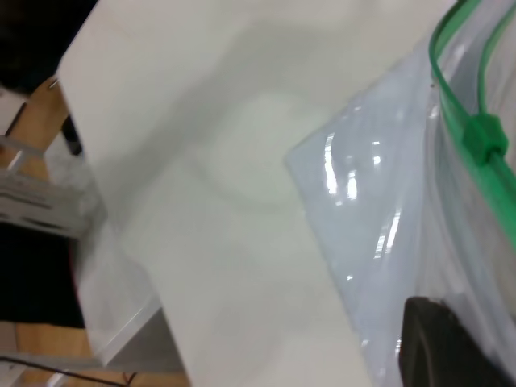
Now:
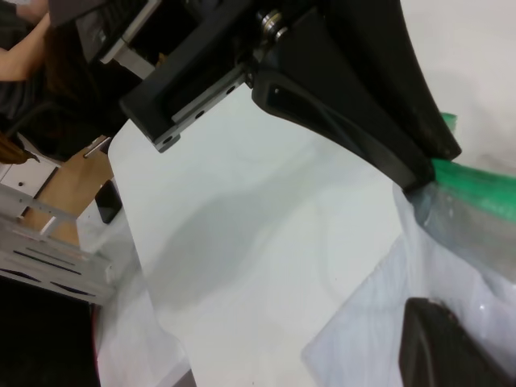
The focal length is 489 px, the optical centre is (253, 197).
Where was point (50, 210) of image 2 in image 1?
[16, 144]
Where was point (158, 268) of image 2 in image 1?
[117, 192]
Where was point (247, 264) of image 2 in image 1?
[209, 179]
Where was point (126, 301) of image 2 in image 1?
[102, 233]
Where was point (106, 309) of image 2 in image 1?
[82, 242]
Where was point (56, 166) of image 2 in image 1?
[24, 101]
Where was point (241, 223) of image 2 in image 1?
[200, 137]
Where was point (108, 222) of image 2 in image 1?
[77, 154]
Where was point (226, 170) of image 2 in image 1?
[181, 79]
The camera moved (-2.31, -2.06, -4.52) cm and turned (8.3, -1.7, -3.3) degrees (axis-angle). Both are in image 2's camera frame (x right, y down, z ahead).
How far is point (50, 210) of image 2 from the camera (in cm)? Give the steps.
Match in image 1: (16, 144)
Lens distortion: small
With the camera's turn undone = (16, 144) rotated by (-8.3, 1.7, 3.3) degrees = (37, 202)
Parallax in x = 37 - 50 = -13 px
Pixels from centre = 37 - 253 = -216 px
Depth = (focal length * move right - pixels from centre * move ahead) / parallax = (489 * (-2.31) - (-216) * (-4.52)) / (-13) = (-1129.59 - 976.32) / (-13) = -2105.91 / (-13) = 162.0 cm
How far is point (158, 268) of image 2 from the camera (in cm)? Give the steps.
Match in image 1: (117, 192)
Lens distortion: small
With the camera's turn undone = (117, 192) rotated by (-8.3, 1.7, 3.3) degrees = (130, 256)
Parallax in x = 130 - 158 = -28 px
Pixels from centre = 130 - 253 = -123 px
Depth = (focal length * move right - pixels from centre * move ahead) / parallax = (489 * (-2.31) - (-123) * (-4.52)) / (-28) = (-1129.59 - 555.96) / (-28) = -1685.55 / (-28) = 60.2 cm
